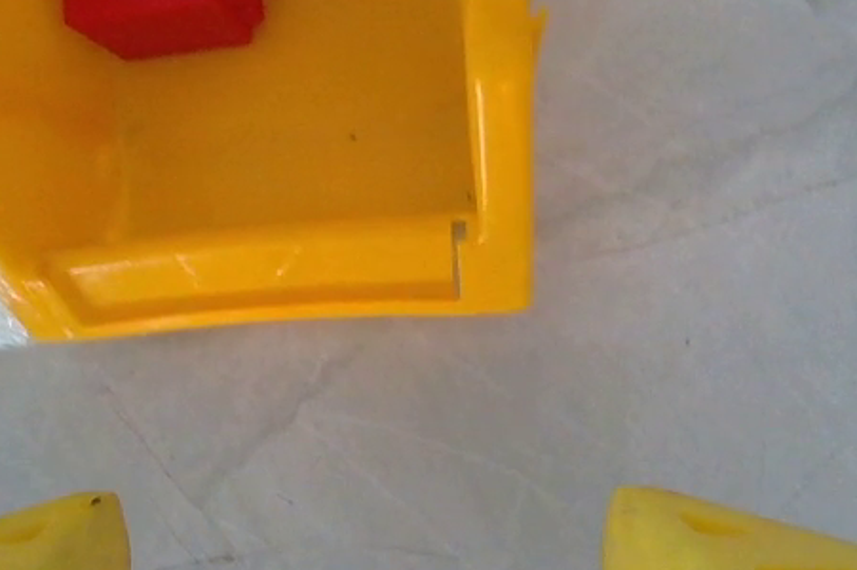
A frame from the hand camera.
[INFO] the orange container seen at (x=285, y=266) offset from gripper (L/R): left 1.6 cm
[INFO] TCP advance needed to reach the orange container seen at (x=285, y=266): 7.6 cm
